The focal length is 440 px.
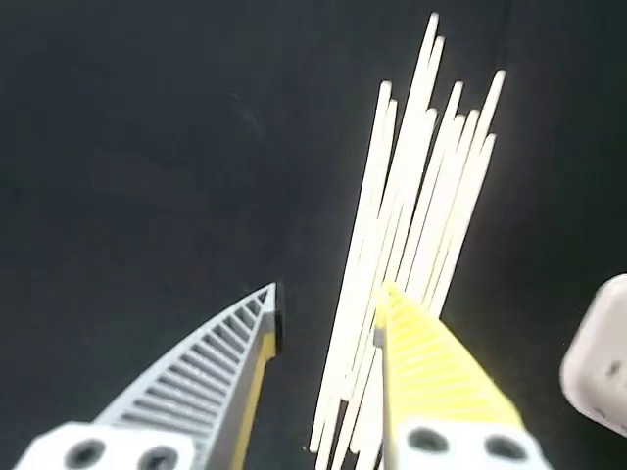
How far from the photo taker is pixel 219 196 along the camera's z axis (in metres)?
0.241

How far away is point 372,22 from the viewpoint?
0.240m

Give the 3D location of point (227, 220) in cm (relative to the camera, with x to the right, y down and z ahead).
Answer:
(-4.0, -0.5, 24.0)

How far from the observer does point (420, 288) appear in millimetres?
224

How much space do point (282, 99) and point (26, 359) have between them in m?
0.201

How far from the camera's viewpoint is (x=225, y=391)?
0.091 m

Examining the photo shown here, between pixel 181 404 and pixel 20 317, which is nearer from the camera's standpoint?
pixel 181 404

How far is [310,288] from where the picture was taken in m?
0.231

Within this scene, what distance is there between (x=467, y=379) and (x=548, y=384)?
0.506 ft

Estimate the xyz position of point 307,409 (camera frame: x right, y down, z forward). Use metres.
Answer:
(0.002, 0.092, 0.227)

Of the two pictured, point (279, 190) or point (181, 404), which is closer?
point (181, 404)

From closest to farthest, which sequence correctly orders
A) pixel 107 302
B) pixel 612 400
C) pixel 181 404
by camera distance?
pixel 181 404 → pixel 612 400 → pixel 107 302

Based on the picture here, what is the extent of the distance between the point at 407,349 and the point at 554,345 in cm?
15.0

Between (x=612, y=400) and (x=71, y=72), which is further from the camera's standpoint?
(x=71, y=72)

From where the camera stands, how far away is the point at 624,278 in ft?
0.695

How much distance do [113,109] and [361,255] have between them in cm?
16.2

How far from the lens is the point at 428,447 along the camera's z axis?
0.075 meters

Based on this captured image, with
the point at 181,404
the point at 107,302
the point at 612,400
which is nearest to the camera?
the point at 181,404

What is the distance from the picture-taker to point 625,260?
21.4cm

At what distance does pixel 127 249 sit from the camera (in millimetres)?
245

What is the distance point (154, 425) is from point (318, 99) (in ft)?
0.637

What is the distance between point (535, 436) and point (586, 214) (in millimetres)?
109

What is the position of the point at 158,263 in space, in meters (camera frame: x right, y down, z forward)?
(-0.079, 0.019, 0.242)
